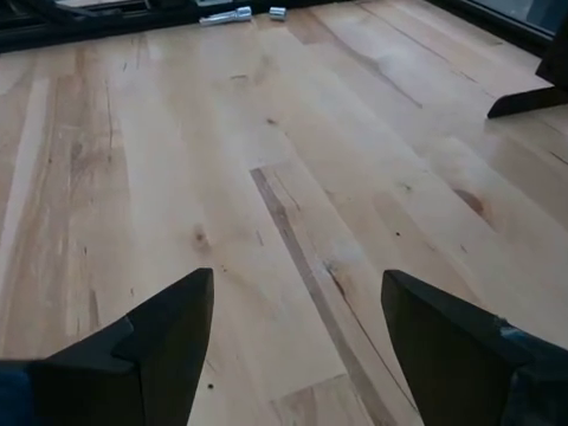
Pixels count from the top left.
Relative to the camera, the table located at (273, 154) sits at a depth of 30.9 centimeters.
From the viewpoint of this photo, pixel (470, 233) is 25.1 centimeters away.
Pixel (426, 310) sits 8.3 centimeters from the camera.
